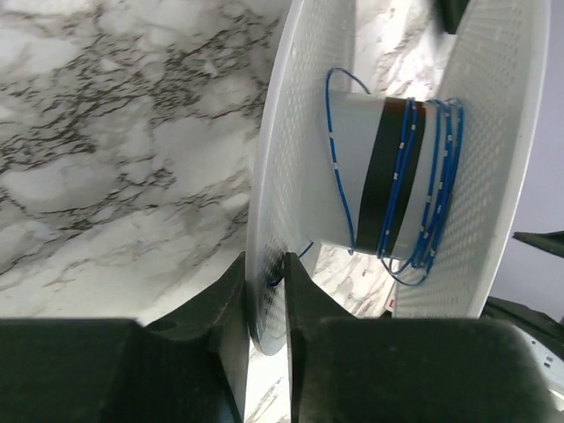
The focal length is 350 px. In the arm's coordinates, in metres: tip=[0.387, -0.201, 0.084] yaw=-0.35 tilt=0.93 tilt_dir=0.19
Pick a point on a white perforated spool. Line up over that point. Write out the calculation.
White perforated spool: pixel (494, 72)
Spot straight below the gripper: (182, 217)
Gap right in the image ≈ 0.069 m
Gap up in the image ≈ 0.074 m
Image right, in the arm's axes = (cos(yaw), sin(yaw)) = (cos(-0.35), sin(-0.35)) = (0.939, -0.343)
Image up, in the arm's axes = (-sin(yaw), cos(yaw)) = (0.343, 0.939)
Move = gap right * image right + gap up * image up = 0.069 * (0.939, -0.343) + 0.074 * (0.343, 0.939) = (0.090, 0.046) m
New position = tip + move = (0.387, -0.201) + (0.090, 0.046) = (0.477, -0.155) m
Length of the move = sqrt(0.090^2 + 0.046^2) = 0.101 m
Lined up before moving (within 0.02 m)? 0.101 >= 0.02, so no
